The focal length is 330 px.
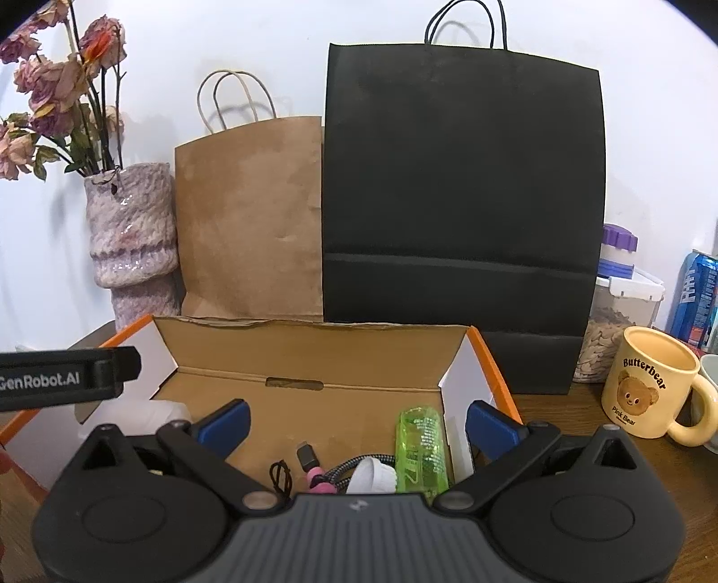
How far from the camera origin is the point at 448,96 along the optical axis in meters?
0.221

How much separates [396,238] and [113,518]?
0.880 ft

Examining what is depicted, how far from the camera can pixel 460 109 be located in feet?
0.734

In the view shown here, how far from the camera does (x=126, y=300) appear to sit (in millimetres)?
355

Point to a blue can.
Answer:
[698,296]

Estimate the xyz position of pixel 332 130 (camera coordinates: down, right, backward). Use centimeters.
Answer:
(-16.4, -2.3, -24.8)

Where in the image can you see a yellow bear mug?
(651,390)

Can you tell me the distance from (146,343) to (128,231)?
141 millimetres

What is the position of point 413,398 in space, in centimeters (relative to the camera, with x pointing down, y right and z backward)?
(6.8, 4.9, -30.0)

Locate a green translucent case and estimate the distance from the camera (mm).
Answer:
[422, 453], 192 mm

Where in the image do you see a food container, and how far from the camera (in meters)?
(624,310), 0.259 meters

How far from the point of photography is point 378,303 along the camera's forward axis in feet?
0.976

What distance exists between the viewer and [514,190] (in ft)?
0.784

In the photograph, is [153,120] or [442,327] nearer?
[442,327]

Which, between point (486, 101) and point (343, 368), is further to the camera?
point (343, 368)

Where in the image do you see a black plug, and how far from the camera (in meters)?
(308,458), 0.208 meters

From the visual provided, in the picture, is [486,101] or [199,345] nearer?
[486,101]

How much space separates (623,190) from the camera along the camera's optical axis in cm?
30.3

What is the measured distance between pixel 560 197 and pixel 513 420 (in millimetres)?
223

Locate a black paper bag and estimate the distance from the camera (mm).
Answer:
(462, 202), 253 mm

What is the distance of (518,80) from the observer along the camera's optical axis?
0.200 metres

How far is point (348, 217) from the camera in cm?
27.4

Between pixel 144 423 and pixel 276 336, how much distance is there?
14.6 centimetres
